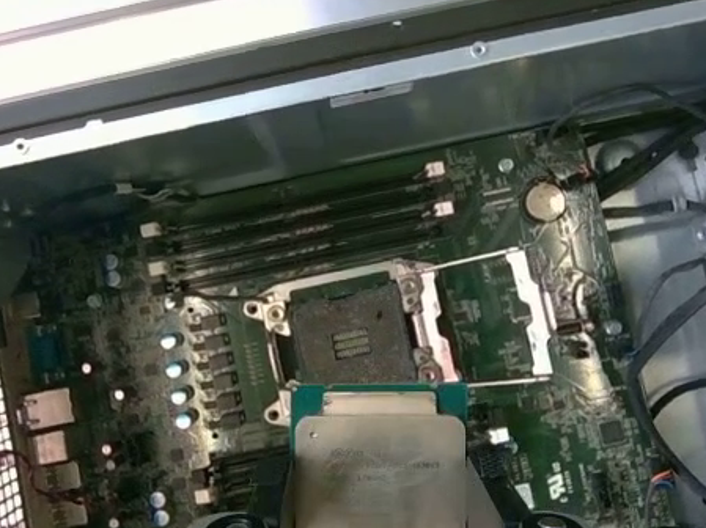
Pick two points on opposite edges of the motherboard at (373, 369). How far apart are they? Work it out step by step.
Physical span ≈ 30.2 cm
Edges: (24, 423), (626, 330)
Apparent span = √((626 − 24)² + (423 − 330)²) = 609 px
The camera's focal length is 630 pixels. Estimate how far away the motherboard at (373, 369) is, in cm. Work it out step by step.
Depth = focal length × physical span ÷ apparent span = 630 × 30.2 ÷ 609 = 31.2 cm
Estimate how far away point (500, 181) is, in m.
0.329
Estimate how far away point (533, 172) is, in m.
0.329
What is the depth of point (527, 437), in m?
0.319
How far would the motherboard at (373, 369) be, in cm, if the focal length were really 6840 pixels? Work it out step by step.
Depth = focal length × physical span ÷ apparent span = 6840 × 30.2 ÷ 609 = 339.2 cm
